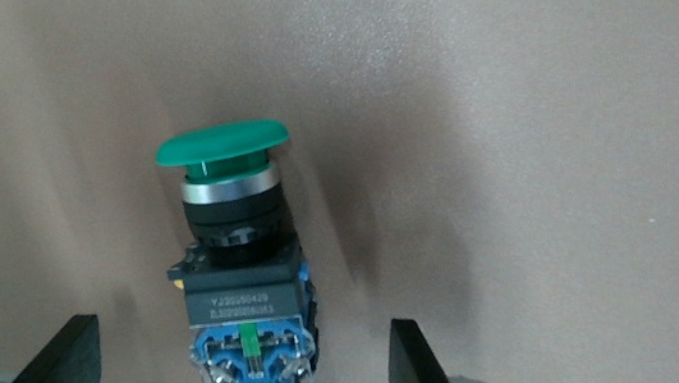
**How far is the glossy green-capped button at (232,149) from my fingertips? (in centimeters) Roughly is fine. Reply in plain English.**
It's 7 centimeters.

